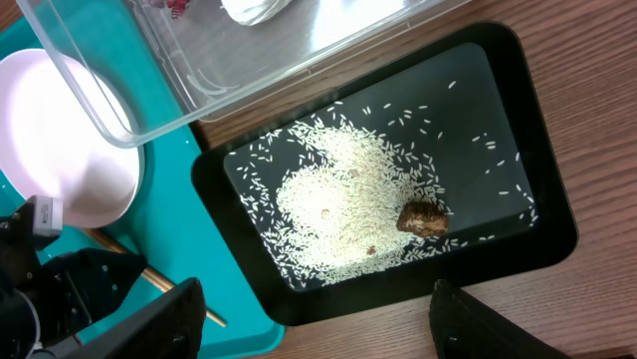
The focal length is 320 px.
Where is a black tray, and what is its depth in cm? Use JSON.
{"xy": [476, 58], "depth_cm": 24.3}
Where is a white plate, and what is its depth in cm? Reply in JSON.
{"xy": [61, 163], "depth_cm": 35.7}
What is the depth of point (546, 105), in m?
0.24
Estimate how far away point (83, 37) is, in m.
0.31
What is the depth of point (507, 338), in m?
0.06
